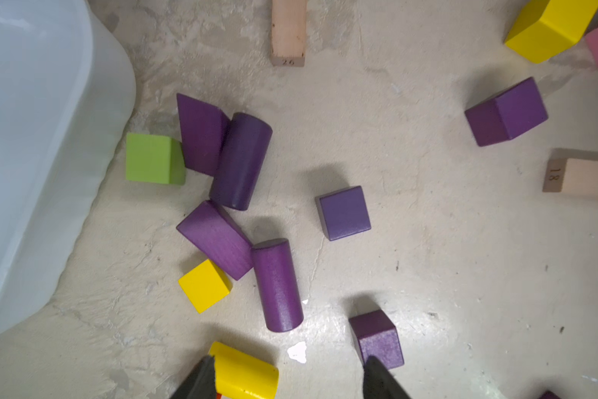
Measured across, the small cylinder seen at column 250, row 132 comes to 0.03 metres.
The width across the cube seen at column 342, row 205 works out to 0.03 metres.
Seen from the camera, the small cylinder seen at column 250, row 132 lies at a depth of 0.17 metres.
